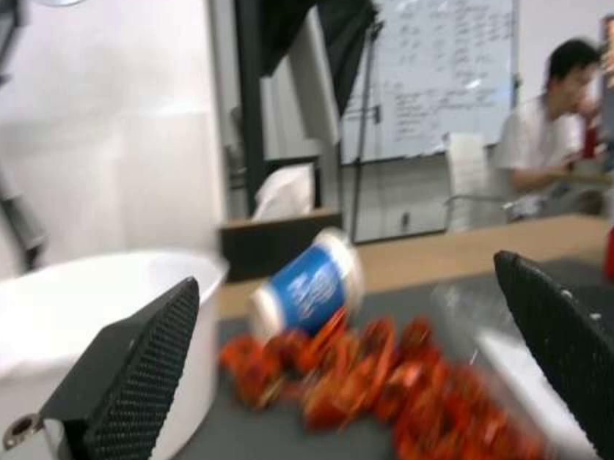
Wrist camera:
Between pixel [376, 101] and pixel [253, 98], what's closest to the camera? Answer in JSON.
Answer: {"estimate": "pixel [253, 98]"}
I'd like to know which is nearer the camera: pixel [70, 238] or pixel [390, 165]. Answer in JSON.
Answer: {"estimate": "pixel [70, 238]"}
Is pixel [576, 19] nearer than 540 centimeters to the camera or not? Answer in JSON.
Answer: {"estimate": true}
